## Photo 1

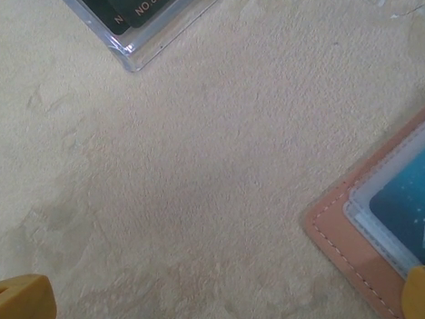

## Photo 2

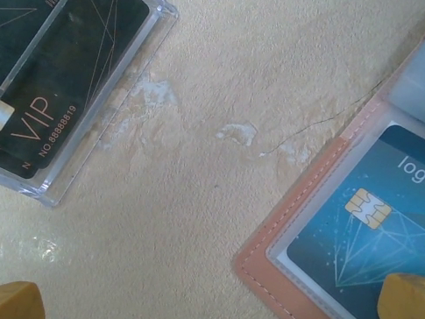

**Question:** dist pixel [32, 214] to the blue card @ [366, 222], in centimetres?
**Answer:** 13.5 cm

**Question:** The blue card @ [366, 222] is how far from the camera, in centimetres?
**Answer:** 10.4 cm

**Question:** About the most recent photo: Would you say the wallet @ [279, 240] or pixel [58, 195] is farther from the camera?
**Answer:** pixel [58, 195]

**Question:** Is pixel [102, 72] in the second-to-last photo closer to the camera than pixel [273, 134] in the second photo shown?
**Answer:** no

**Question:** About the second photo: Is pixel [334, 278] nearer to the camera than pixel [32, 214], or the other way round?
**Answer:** pixel [334, 278]

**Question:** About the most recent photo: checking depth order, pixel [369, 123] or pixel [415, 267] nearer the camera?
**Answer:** pixel [415, 267]

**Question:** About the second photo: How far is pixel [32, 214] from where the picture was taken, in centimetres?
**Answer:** 15.0 cm

